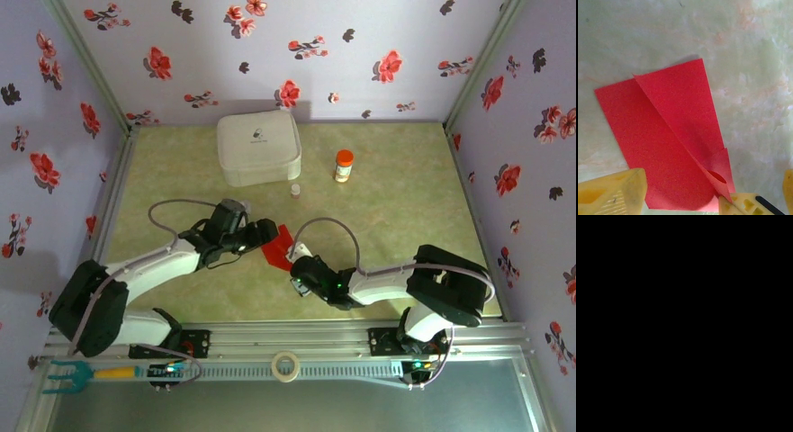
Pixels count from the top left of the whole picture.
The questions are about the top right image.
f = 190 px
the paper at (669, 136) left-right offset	4 centimetres to the left
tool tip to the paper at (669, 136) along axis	7 centimetres
